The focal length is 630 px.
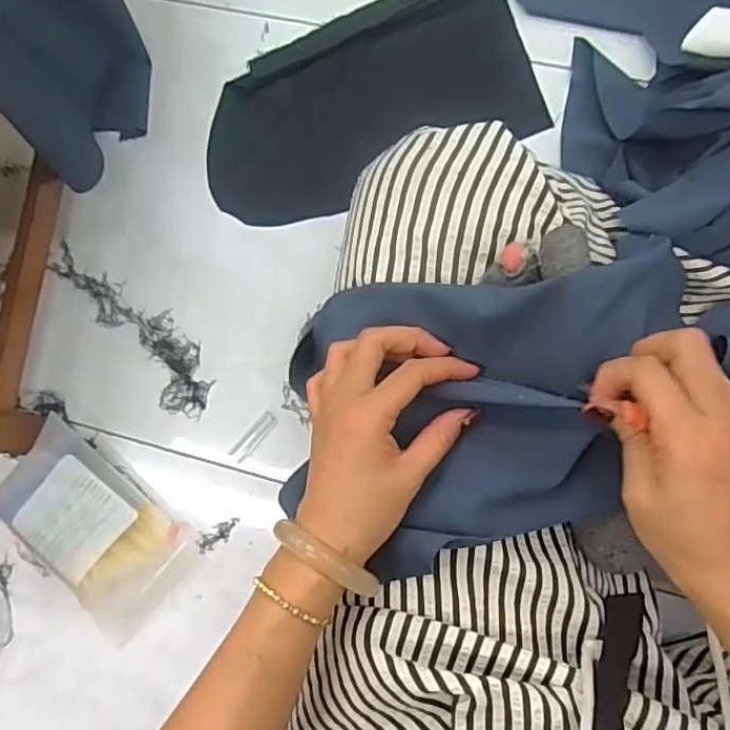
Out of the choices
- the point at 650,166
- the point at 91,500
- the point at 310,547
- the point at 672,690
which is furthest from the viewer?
the point at 91,500

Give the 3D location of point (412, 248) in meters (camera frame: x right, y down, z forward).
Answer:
(0.029, -0.070, 0.382)

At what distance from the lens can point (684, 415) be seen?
0.284 m

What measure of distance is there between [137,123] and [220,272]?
0.156 metres

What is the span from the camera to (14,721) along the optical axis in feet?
1.807

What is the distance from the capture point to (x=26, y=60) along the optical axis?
0.454 meters

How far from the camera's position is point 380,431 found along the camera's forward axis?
0.336 meters

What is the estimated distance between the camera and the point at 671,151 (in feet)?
1.572

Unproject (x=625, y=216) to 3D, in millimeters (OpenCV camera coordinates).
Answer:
(190, -107, 455)

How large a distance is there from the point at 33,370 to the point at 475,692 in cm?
47.6

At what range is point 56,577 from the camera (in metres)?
0.546

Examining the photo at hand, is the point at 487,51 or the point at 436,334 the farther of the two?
the point at 487,51

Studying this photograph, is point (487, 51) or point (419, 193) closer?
point (419, 193)

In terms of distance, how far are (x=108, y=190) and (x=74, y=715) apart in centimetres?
47.0

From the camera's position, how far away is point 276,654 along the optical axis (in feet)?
1.032

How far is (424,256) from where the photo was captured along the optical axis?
37.9cm

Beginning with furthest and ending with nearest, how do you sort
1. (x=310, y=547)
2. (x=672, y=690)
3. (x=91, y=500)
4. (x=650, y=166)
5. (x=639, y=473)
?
1. (x=91, y=500)
2. (x=650, y=166)
3. (x=672, y=690)
4. (x=310, y=547)
5. (x=639, y=473)

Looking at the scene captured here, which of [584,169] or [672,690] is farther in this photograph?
[584,169]

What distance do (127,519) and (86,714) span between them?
0.593ft

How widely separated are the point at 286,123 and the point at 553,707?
50.0cm

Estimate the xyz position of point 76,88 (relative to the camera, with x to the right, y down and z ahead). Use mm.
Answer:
(-221, -211, 497)

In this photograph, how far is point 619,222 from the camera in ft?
1.469

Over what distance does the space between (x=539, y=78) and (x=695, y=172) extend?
158mm
